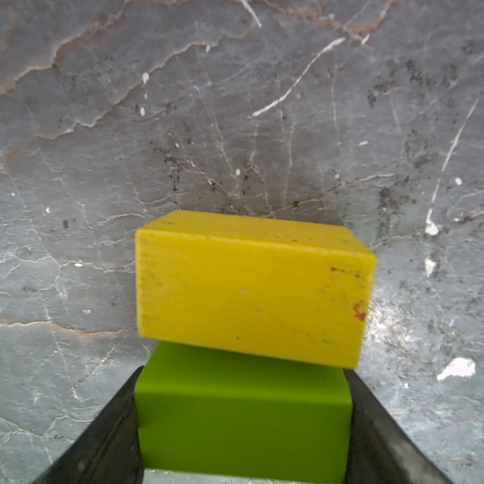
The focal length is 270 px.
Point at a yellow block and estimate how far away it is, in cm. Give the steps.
Position in the image: (247, 284)
Opposite edges: (136, 267), (368, 301)
Span in the image = √((368 - 136)² + (301 - 267)²) = 234 px
Actual span ≈ 5.8 cm
Distance = focal length · actual span / span in the image = 270 · 5.8 / 234 = 6.7 cm
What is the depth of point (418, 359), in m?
0.097
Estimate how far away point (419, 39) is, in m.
0.076
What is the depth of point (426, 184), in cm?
8.4
